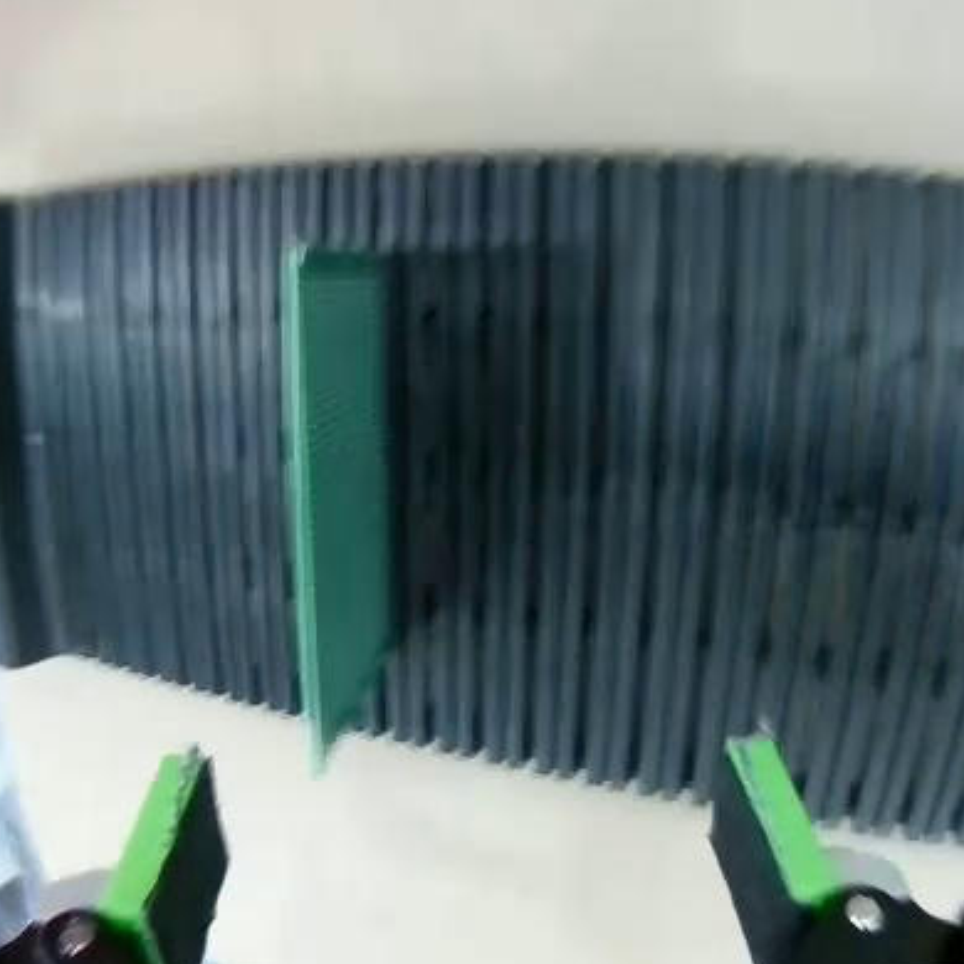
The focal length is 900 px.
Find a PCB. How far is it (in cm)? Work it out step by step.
Location: (337, 507)
Edges: (333, 249), (343, 729)
Size in pixels = √((343 - 333)² + (729 - 249)²) = 480 px
Real size ≈ 11.9 cm
Distance = focal length × real size / size in pixels = 900 × 11.9 / 480 = 22.3 cm
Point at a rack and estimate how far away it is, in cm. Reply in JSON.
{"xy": [794, 480], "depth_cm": 21.2}
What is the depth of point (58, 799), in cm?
38.6
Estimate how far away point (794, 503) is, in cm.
21.3
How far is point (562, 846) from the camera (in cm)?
28.3
